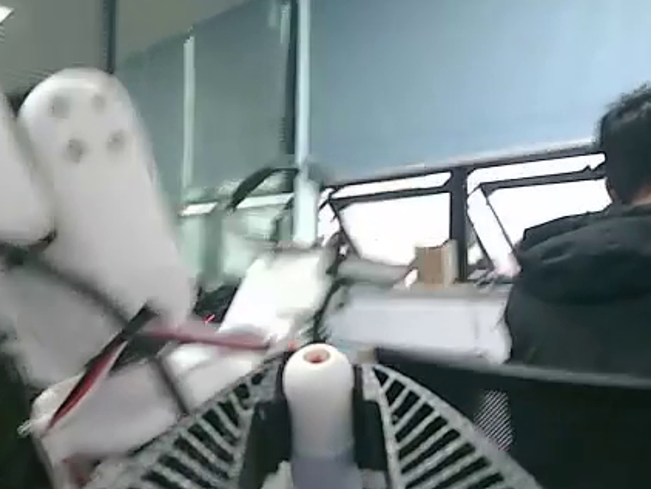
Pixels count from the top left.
<question>How far away does the point at <54, 8> sit from the point where this was shot, in meters? Roughly is fine. Tell me briefly.</question>
<answer>It's about 3.1 meters away.</answer>
<question>I'd like the distance from the camera to the point at <574, 13>. (in meters) Roughly is fine. Tell me briefly.</question>
<answer>About 2.3 meters.</answer>
<question>Pick the farther one: the white pen at pixel <321, 482> or the point at <218, 128>. Tell me briefly.</question>
<answer>The point at <218, 128>.</answer>
<question>What's the z-distance of the point at <543, 468> from the camera, in meters? Roughly is fine. Tell me briefly.</question>
<answer>Approximately 0.7 meters.</answer>
<question>Of the two, the point at <631, 333> and the point at <640, 440>, which is closest to the camera? Tell me briefly.</question>
<answer>The closer one is the point at <640, 440>.</answer>
<question>I'd like to know the distance between the white pen at pixel <321, 482> and the point at <640, 440>. (in meters) Roughly is fine. Tell me briefly.</question>
<answer>About 0.6 meters apart.</answer>
